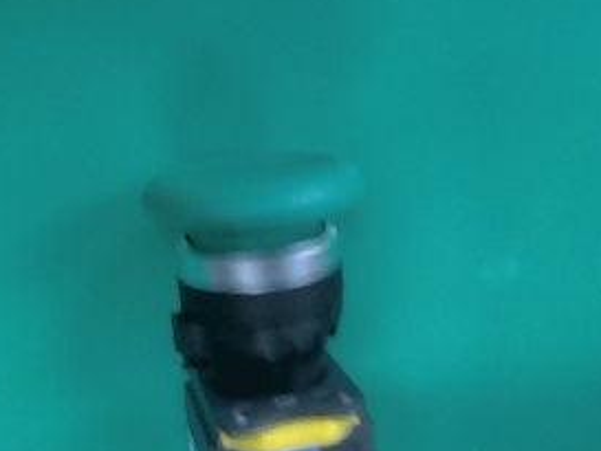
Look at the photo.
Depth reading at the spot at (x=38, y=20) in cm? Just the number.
19.0

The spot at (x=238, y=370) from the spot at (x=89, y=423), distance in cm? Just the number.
4.4

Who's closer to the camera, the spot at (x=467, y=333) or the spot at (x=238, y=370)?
spot at (x=238, y=370)

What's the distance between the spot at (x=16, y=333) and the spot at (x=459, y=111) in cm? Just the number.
10.1

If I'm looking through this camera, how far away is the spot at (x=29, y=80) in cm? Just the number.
19.1

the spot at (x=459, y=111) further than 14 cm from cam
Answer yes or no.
Yes

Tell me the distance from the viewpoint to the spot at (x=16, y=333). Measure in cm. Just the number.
20.0

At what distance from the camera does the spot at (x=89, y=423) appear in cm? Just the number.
20.7

